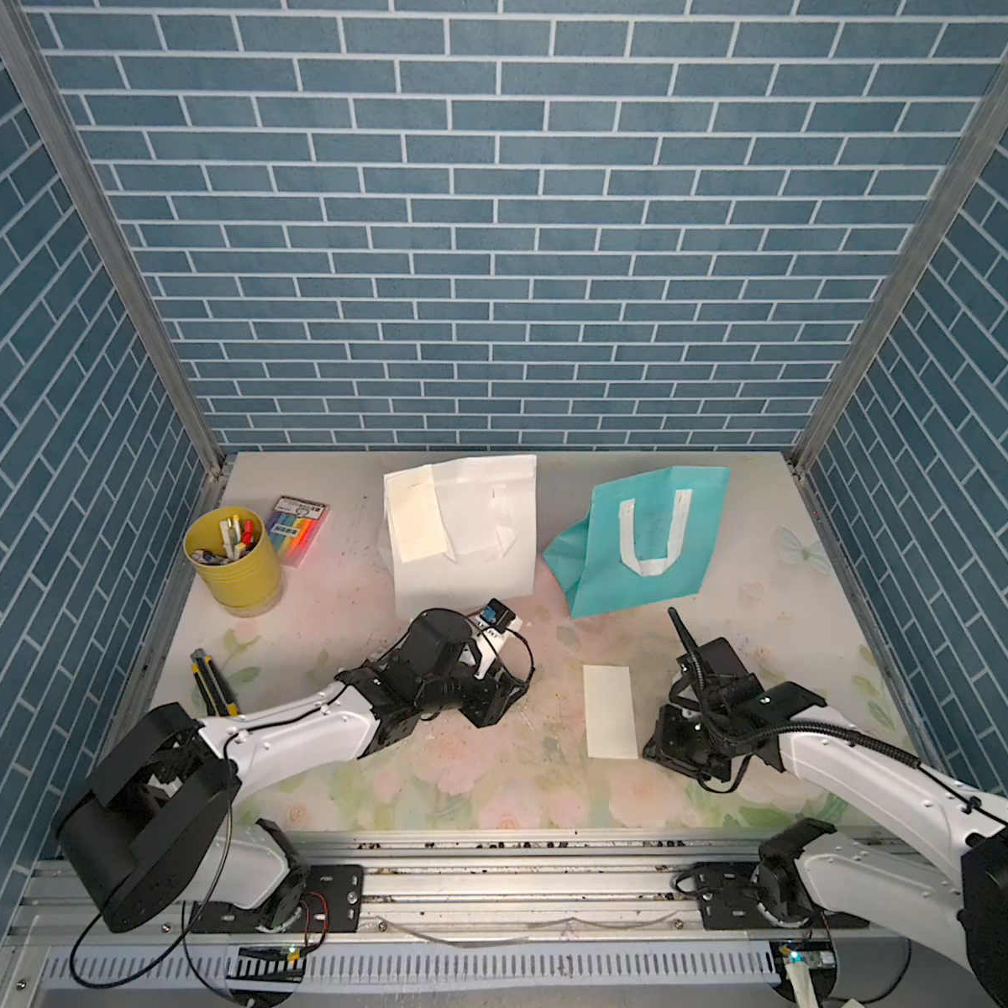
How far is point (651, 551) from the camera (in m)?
0.955
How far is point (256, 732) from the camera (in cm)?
50.2
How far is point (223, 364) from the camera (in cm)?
110.0
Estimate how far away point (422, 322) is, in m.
1.036
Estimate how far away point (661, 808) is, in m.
0.827
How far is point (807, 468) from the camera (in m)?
1.272
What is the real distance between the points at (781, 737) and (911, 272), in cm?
78.3
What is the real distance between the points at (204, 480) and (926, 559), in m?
1.284
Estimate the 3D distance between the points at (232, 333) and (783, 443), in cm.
106.9
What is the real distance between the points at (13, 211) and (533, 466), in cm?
72.6
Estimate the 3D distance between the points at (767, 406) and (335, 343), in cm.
81.4
